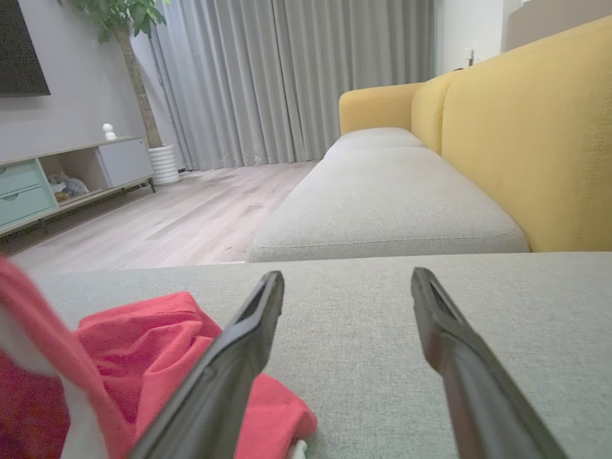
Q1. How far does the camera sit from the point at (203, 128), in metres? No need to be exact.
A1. 3.9 metres

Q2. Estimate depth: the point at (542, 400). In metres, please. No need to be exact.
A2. 0.2 metres

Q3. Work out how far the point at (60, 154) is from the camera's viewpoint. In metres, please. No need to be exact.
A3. 2.6 metres

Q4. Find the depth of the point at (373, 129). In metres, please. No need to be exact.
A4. 2.5 metres

